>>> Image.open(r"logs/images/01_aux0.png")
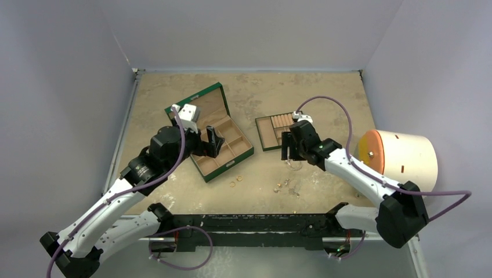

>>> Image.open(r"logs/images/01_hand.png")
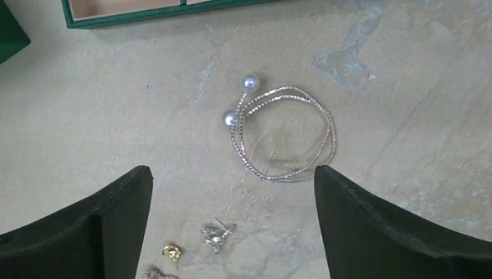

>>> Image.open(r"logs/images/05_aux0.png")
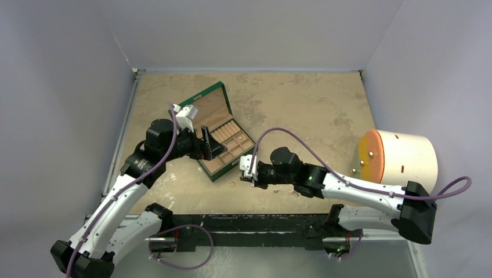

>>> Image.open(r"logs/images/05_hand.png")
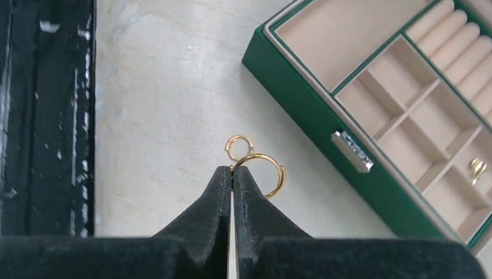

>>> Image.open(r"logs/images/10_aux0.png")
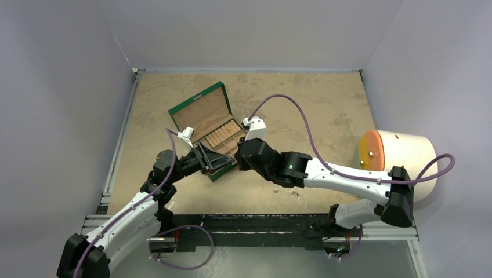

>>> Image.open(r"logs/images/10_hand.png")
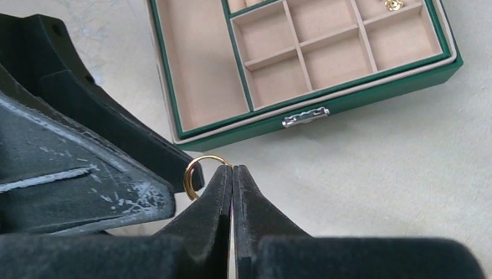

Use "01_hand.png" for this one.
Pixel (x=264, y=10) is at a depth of 210 mm.
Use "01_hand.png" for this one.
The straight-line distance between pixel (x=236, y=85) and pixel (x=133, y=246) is 126 mm.
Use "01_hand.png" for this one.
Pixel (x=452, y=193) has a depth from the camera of 231 mm.
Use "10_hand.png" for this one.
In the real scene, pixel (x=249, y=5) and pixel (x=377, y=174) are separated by 181 mm, point to point.
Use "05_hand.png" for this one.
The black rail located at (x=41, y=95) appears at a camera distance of 279 mm.
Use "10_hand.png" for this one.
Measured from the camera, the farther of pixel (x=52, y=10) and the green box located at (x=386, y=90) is pixel (x=52, y=10).
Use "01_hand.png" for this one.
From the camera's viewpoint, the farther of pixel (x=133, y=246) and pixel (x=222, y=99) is pixel (x=222, y=99).
